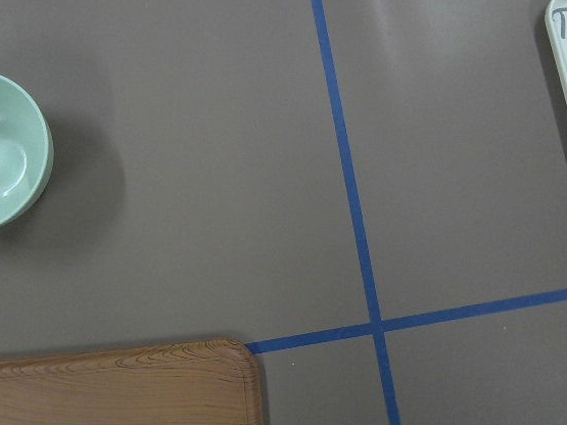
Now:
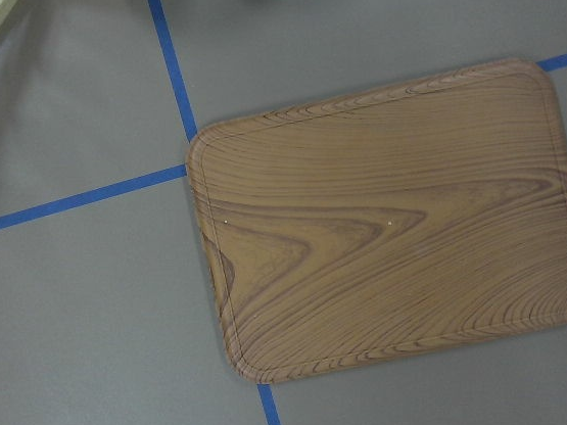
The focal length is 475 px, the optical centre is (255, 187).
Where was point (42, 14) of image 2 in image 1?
out of view
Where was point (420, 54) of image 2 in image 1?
[143, 323]
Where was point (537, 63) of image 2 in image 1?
[247, 346]
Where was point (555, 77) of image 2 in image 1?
[266, 360]
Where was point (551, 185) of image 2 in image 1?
out of view
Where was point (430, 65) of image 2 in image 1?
[151, 335]
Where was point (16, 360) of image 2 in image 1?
out of view
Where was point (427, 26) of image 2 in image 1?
[154, 296]
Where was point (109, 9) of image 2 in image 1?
out of view
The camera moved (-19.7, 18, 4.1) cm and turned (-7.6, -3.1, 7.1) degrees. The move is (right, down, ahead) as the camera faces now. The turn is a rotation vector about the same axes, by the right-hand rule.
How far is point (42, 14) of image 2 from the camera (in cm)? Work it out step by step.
Match in image 1: out of view, so can't triangulate
Depth by eye: about 40.0 cm
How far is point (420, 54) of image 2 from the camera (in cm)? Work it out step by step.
Match in image 1: (143, 323)
Lens distortion: small
With the camera's turn undone = (143, 323) rotated by (7.6, 3.1, -7.1) degrees = (186, 267)
Shift in x = 186 - 420 = -234 px
Pixels from centre = 186 - 255 = -69 px
Depth = (focal length * move right - pixels from centre * move ahead) / shift = (475 * (-19.7) - (-69) * 4.1) / (-234) = (-9357.5 - (-282.9)) / (-234) = -9074.6 / (-234) = 38.8 cm
